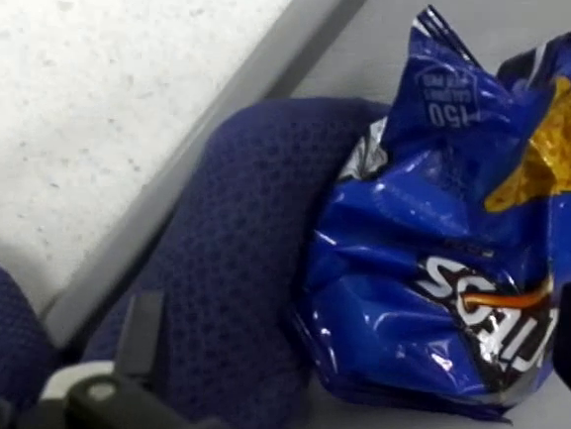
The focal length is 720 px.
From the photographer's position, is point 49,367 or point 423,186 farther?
point 49,367

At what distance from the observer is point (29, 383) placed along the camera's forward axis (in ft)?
0.736

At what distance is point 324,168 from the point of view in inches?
8.92

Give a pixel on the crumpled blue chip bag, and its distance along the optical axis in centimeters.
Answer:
[458, 233], 20.6 centimeters

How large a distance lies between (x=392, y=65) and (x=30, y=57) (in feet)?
0.395

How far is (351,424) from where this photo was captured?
28.8 centimetres

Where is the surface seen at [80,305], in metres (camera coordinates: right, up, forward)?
(-0.070, -0.031, 0.241)

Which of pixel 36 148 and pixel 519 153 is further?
pixel 36 148

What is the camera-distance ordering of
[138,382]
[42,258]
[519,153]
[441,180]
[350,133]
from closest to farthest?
[138,382]
[519,153]
[441,180]
[350,133]
[42,258]

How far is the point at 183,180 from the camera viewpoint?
0.234 meters

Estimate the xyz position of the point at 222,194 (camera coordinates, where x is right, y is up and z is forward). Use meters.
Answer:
(-0.019, 0.006, 0.210)

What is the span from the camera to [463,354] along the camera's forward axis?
0.217 metres

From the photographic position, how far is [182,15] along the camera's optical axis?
236mm

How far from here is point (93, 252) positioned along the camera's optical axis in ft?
0.790

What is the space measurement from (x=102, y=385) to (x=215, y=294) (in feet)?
0.299

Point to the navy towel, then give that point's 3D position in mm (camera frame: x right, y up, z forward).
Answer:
[231, 253], at (-16, -11, 205)

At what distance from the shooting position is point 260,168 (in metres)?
0.212

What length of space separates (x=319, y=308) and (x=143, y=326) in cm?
8.9

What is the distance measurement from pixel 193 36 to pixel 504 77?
9.8 centimetres
